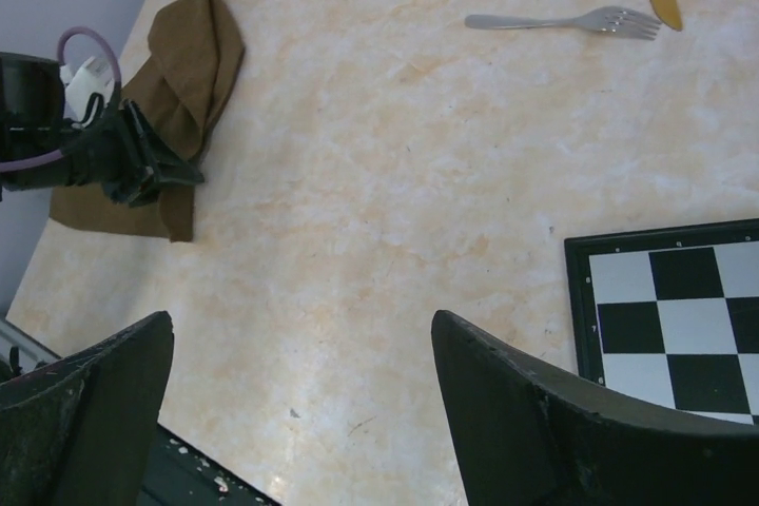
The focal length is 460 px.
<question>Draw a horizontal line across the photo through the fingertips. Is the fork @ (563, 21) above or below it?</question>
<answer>Above</answer>
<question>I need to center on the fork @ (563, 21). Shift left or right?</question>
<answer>Right</answer>
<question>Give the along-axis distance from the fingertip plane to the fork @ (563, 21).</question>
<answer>14 in</answer>
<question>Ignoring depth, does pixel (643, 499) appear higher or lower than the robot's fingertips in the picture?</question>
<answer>Lower</answer>
